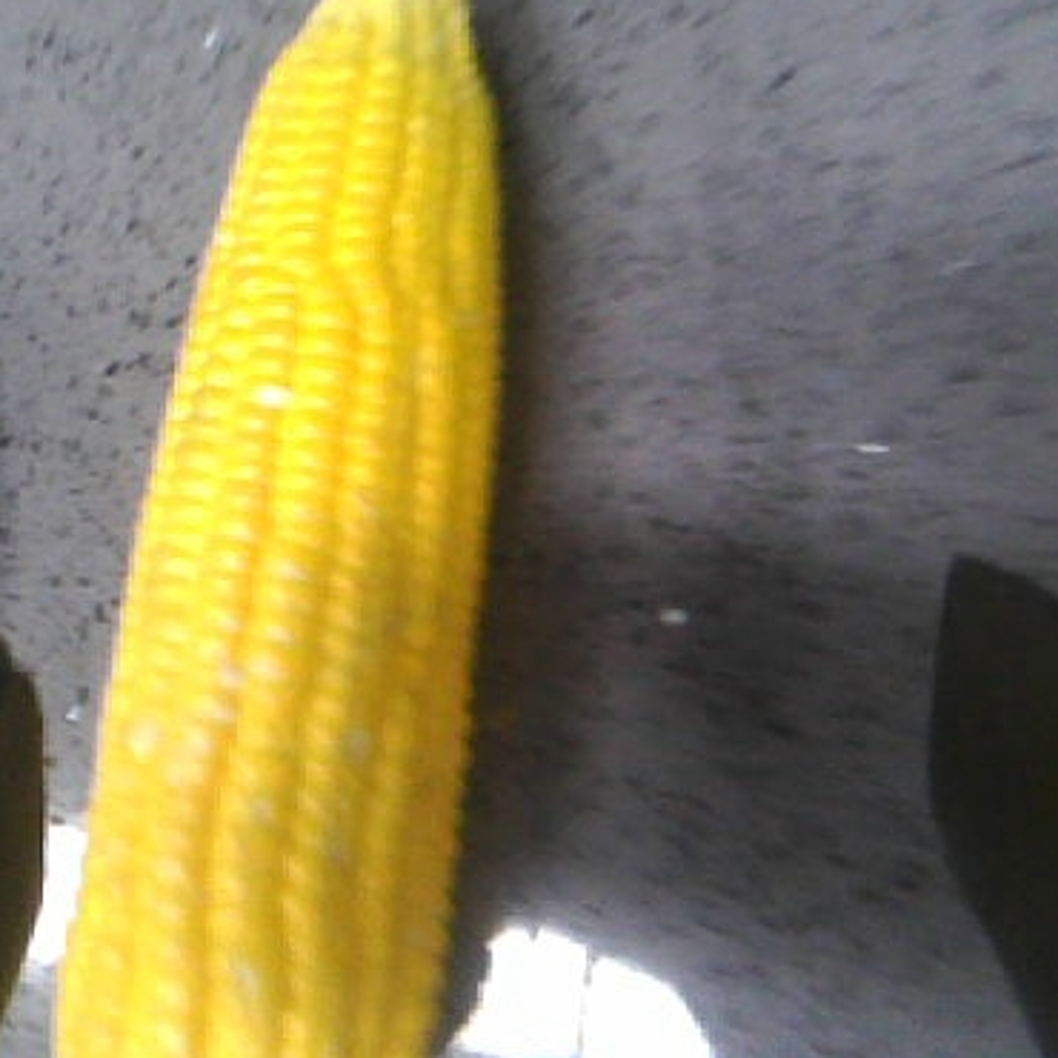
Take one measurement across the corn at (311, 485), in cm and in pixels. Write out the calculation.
True size: about 4.7 cm
Edges: (156, 463), (487, 510)
Apparent size = sqrt((487 - 156)^2 + (510 - 463)^2) = 334 px
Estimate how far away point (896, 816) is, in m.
0.204
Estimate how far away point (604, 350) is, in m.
0.229
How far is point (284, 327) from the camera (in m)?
0.191
